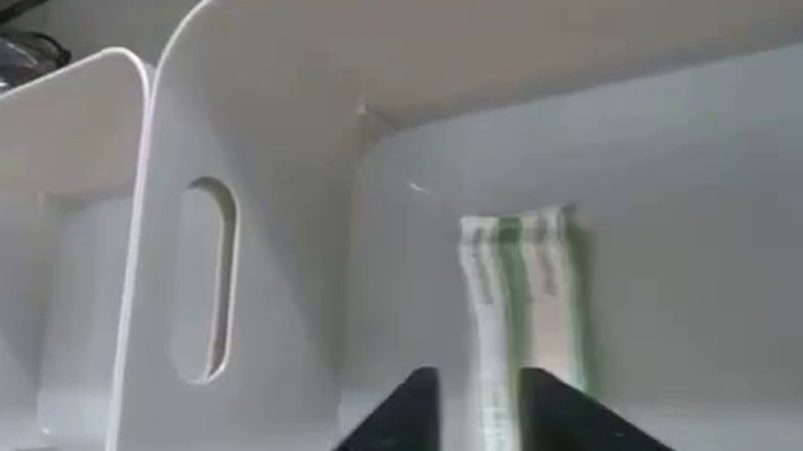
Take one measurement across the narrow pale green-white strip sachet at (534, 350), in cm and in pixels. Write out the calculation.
Actual span ≈ 3.6 cm
Edge pixels: (470, 352), (585, 350)
Span in the image = √((585 - 470)² + (352 - 350)²) = 115 px
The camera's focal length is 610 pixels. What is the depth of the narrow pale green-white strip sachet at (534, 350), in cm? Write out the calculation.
Distance = focal length × actual span / span in the image = 610 × 3.6 / 115 = 19.1 cm
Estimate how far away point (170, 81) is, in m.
0.16
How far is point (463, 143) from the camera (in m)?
0.20
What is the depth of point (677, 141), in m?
0.17
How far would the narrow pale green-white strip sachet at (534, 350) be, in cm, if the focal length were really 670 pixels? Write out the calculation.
Distance = focal length × actual span / span in the image = 670 × 3.6 / 115 = 21.0 cm
